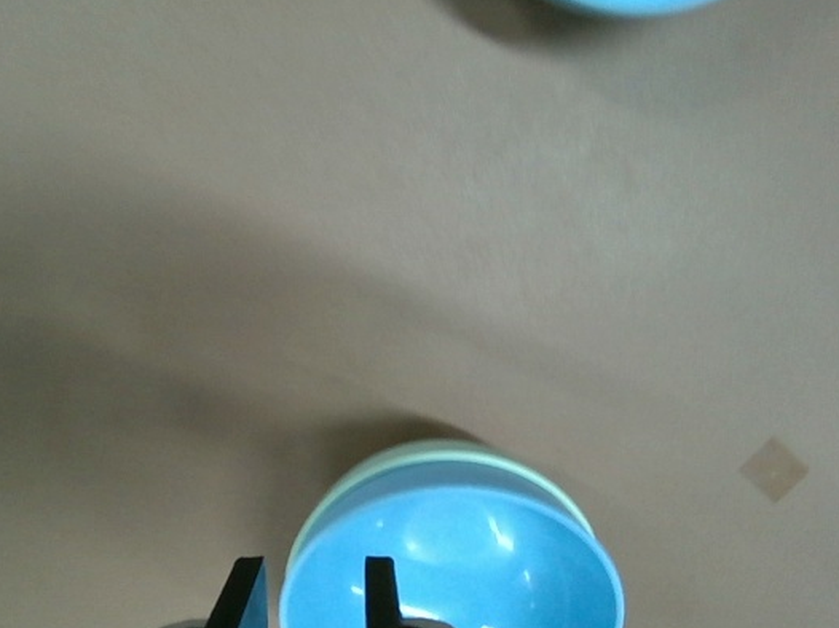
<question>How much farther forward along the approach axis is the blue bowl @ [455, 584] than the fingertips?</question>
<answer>~5 inches</answer>
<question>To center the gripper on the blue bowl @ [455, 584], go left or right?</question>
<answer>right</answer>
